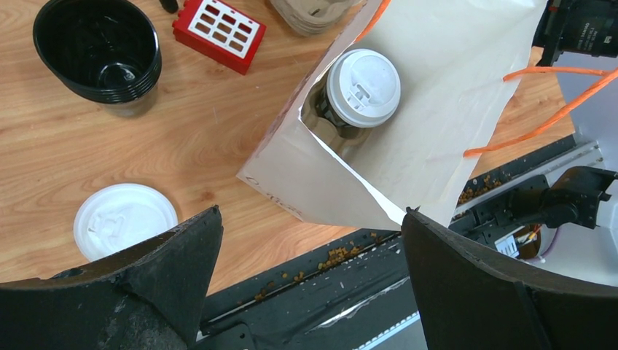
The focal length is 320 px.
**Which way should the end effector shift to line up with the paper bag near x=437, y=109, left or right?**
right

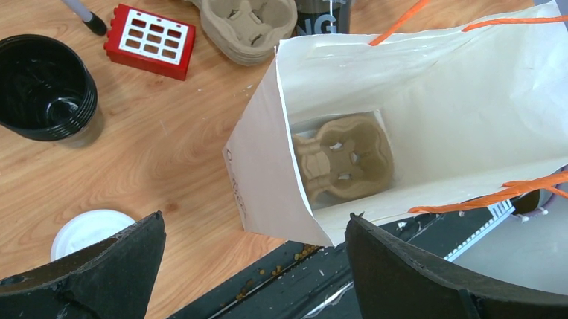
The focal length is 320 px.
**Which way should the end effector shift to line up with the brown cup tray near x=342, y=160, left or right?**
right

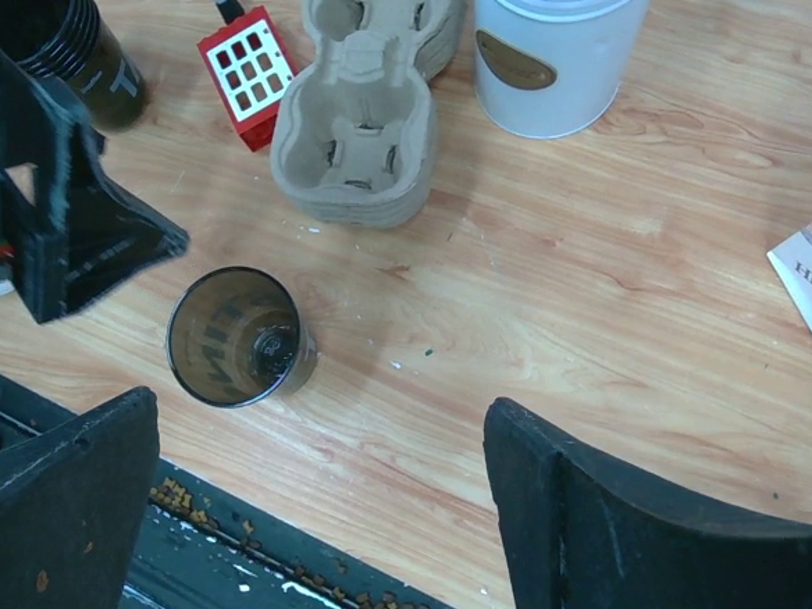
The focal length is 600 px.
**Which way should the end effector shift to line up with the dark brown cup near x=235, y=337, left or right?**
left

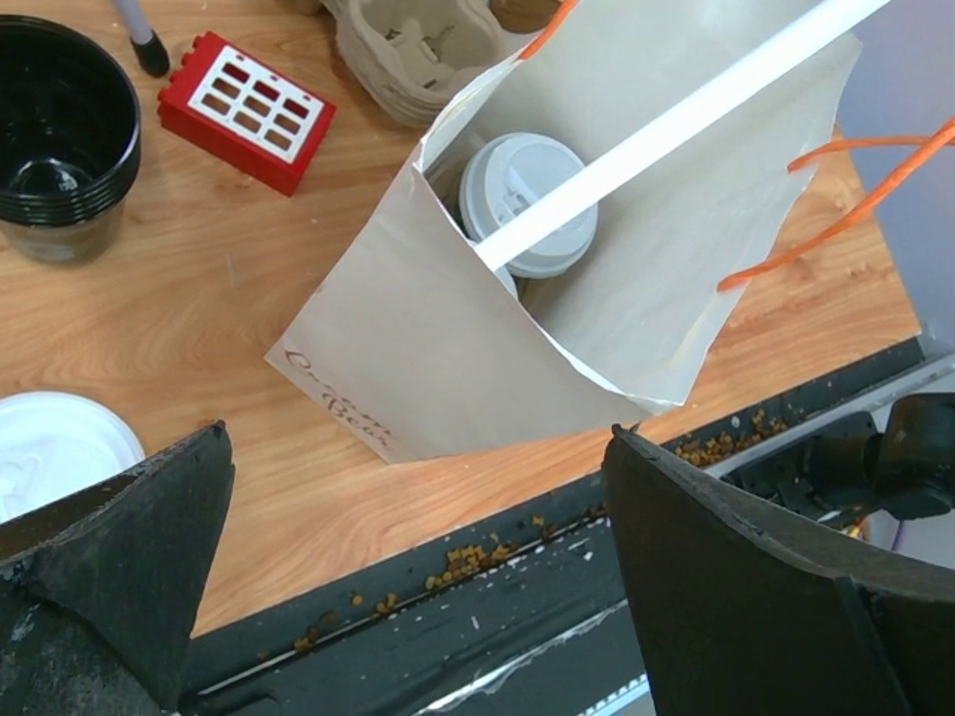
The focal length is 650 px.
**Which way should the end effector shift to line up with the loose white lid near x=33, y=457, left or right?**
left

